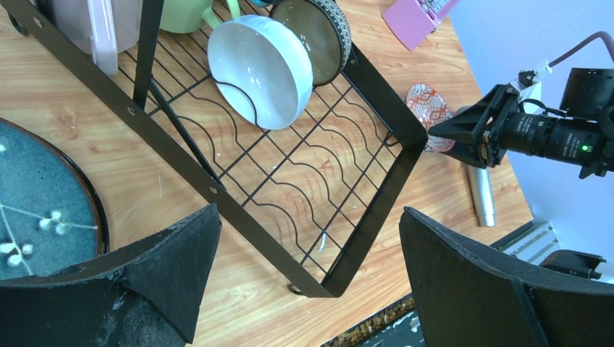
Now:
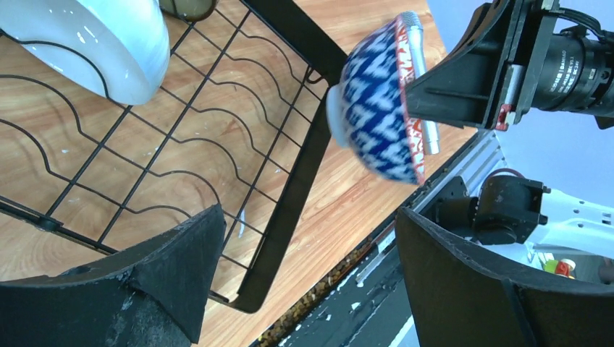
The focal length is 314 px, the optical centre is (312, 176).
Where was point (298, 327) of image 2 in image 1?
out of view
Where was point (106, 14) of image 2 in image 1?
[296, 65]
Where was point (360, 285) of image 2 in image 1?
[414, 329]
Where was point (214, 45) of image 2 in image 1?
[326, 104]
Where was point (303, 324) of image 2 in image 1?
out of view
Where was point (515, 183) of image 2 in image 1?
[572, 260]
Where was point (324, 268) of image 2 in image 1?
[383, 302]
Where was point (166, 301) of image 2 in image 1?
on the gripper
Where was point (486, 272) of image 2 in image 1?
on the gripper
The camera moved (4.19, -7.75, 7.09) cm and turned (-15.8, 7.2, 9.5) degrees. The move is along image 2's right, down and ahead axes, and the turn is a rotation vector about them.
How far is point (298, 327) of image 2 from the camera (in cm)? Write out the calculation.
Match in image 1: out of view, so can't triangulate
Estimated depth ≈ 34.5 cm
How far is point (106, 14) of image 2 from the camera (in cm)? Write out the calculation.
Match in image 1: (296, 65)
Lens distortion: small
Without the rotation = (296, 65) rotated by (15.8, -7.2, -9.5) degrees = (221, -41)
Disparity in x = 221 - 106 = 115 px
Pixels from centre = 221 - 312 = -91 px
Depth = (focal length × move right - pixels from centre × move ahead) / disparity = (314 × 4.19 - (-91) × 7.09) / 115 = (1315.66 - (-645.19)) / 115 = 1960.85 / 115 = 17.1 cm
